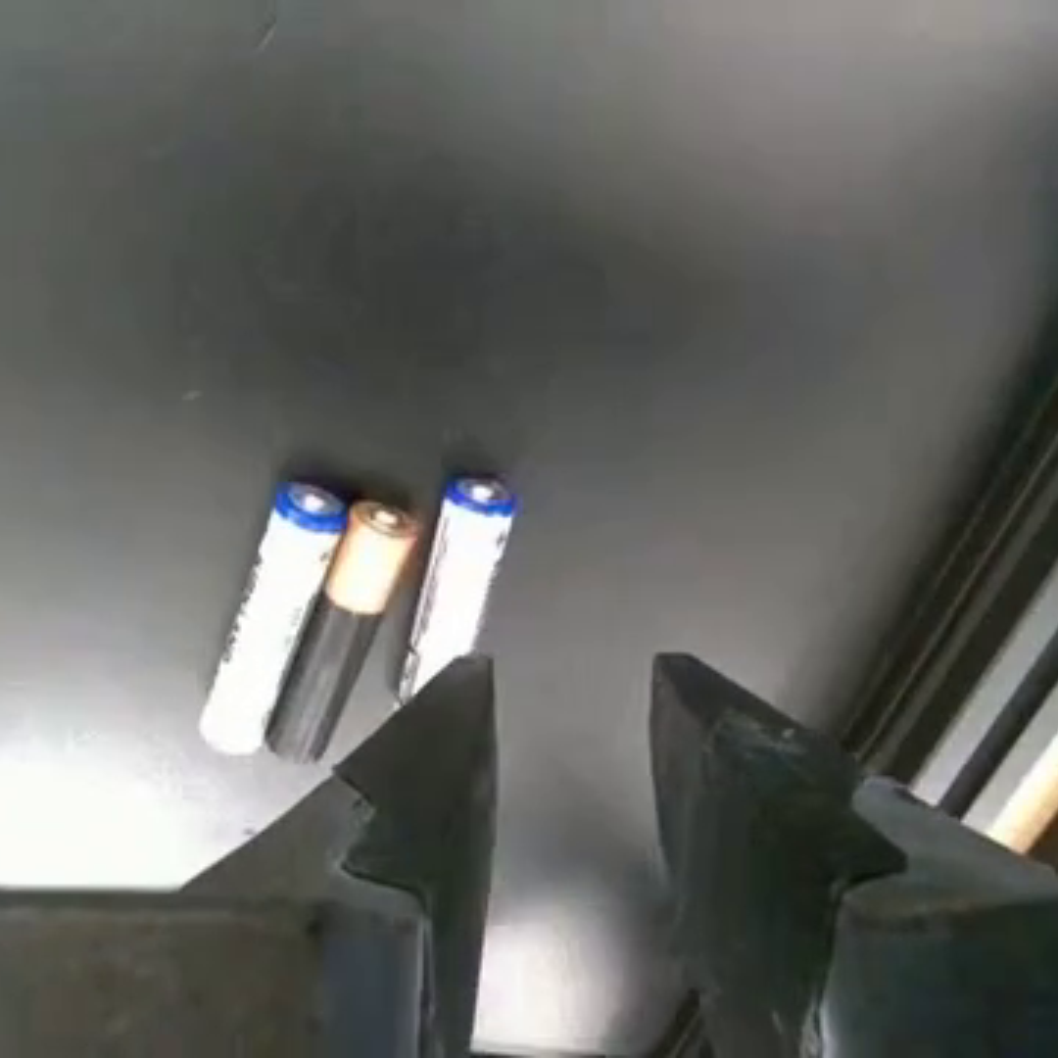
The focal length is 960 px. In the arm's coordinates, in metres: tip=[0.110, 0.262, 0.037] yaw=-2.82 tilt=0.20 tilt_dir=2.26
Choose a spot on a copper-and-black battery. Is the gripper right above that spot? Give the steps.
Copper-and-black battery: at (383, 530)
Where the gripper would land: (525, 531)
Offset right in the image: about -0.021 m
Offset up in the image: about 0.005 m
Image right, in the arm's axes = (cos(yaw), sin(yaw)) = (cos(-2.82), sin(-2.82)) = (-0.949, -0.316)
Image up, in the arm's axes = (-sin(yaw), cos(yaw)) = (0.316, -0.949)
Move = offset right * image right + offset up * image up = -0.021 * (-0.949, -0.316) + 0.005 * (0.316, -0.949) = (0.022, 0.002) m
New position = tip + move = (0.110, 0.262) + (0.022, 0.002) = (0.132, 0.264) m
Length of the move = sqrt(0.022^2 + 0.002^2) = 0.022 m
Lined up (within 0.02 m)? 0.022 >= 0.02, so no
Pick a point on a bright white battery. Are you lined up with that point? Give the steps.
Bright white battery: at (310, 512)
Where the gripper would land: (525, 531)
Offset right in the image: about -0.030 m
Offset up in the image: about 0.008 m
Image right, in the arm's axes = (cos(yaw), sin(yaw)) = (cos(-2.82), sin(-2.82)) = (-0.949, -0.316)
Image up, in the arm's axes = (-sin(yaw), cos(yaw)) = (0.316, -0.949)
Move = offset right * image right + offset up * image up = -0.030 * (-0.949, -0.316) + 0.008 * (0.316, -0.949) = (0.031, 0.002) m
New position = tip + move = (0.110, 0.262) + (0.031, 0.002) = (0.141, 0.264) m
Length of the move = sqrt(0.031^2 + 0.002^2) = 0.031 m
Lined up (within 0.02 m)? 0.031 >= 0.02, so no
